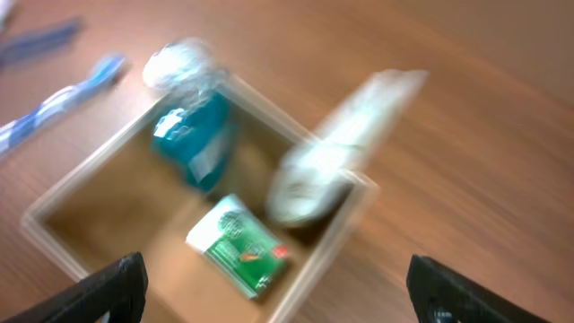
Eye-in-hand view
Input: Is the small green box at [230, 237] less than 3 in from where the fingers end? Format: JSON
Output: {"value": false}
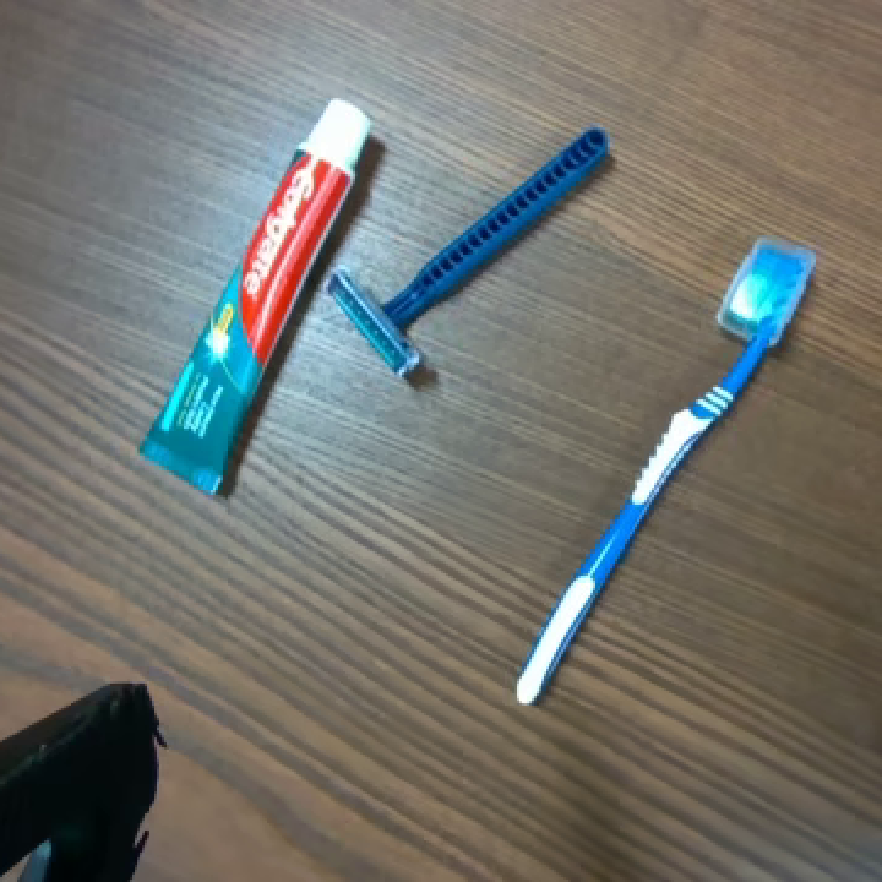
Input: Is the toothpaste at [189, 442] less than 5 in from where the fingers end? Format: JSON
Output: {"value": false}
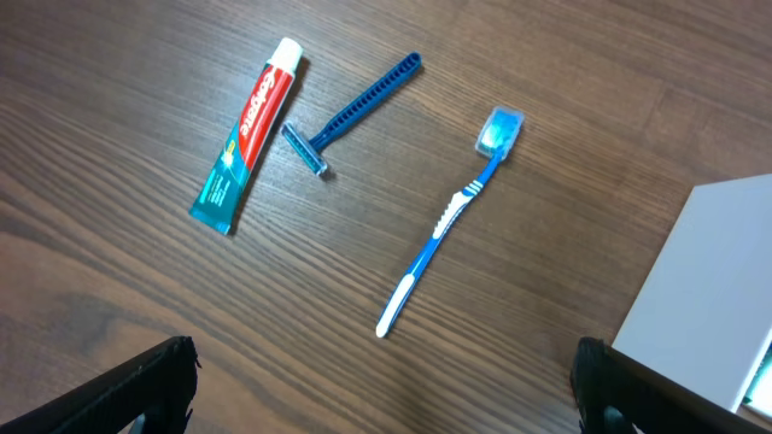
Input: Is the toothpaste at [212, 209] less than 4 in from where the fingers end? Format: JSON
Output: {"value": false}
